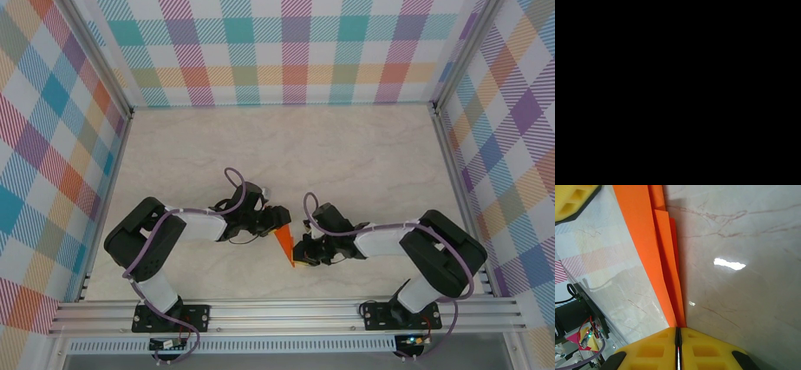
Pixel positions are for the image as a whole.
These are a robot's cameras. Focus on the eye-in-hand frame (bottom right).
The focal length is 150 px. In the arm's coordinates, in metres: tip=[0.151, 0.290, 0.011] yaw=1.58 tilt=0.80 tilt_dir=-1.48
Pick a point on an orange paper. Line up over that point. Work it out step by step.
Orange paper: at (659, 262)
Spot straight below the gripper: (682, 331)
Offset right in the picture: about -0.010 m
Offset up in the picture: about 0.047 m
Picture right, in the arm's axes = (cos(yaw), sin(yaw)) = (cos(1.58), sin(1.58)) = (-0.009, 1.000)
Picture up, in the arm's axes = (-sin(yaw), cos(yaw)) = (-1.000, -0.009)
Move = offset right * picture right + offset up * picture up = -0.010 * (-0.009, 1.000) + 0.047 * (-1.000, -0.009) = (-0.047, -0.010) m
New position = tip + move = (0.151, 0.290) + (-0.047, -0.010) = (0.104, 0.280) m
Length of the move = sqrt((-0.047)^2 + (-0.010)^2) = 0.048 m
Lined up to begin with (within 0.02 m)? 0.048 >= 0.02, so no
